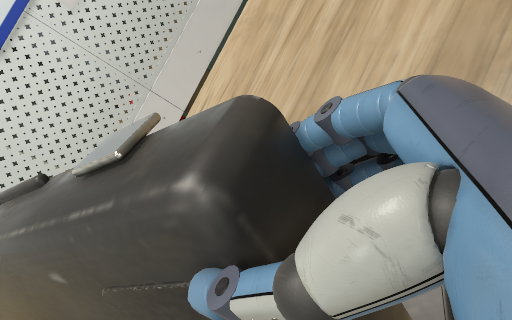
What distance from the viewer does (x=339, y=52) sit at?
58.6 centimetres

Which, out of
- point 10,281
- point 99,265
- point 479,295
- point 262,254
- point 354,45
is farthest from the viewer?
point 354,45

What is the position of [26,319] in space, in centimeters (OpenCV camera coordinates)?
(-15.1, 10.5, 27.0)

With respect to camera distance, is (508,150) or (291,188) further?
(291,188)

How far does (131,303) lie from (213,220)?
3.19 inches

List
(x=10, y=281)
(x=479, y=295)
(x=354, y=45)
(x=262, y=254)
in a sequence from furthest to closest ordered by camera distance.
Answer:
1. (x=354, y=45)
2. (x=10, y=281)
3. (x=262, y=254)
4. (x=479, y=295)

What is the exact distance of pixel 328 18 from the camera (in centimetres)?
63.2

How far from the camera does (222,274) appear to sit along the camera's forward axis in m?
0.123

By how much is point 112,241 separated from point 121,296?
39 mm

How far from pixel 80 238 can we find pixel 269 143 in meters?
0.086

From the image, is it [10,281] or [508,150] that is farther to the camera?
[10,281]

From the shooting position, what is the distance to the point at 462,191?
0.071 m

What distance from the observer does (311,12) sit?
26.22 inches

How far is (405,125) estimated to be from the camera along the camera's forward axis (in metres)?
0.098

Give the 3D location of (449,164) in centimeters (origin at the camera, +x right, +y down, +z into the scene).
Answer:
(3.8, 0.1, 8.0)

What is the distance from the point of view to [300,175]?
15.6 centimetres

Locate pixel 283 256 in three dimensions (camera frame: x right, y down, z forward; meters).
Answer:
(0.009, 0.033, 0.139)

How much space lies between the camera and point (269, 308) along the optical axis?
3.95 inches

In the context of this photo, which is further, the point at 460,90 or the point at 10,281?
the point at 10,281

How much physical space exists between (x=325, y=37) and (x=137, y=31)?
1.426 metres

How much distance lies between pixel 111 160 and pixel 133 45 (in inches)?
71.02

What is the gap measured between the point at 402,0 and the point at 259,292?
545 millimetres

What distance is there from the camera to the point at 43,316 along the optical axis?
25.0cm
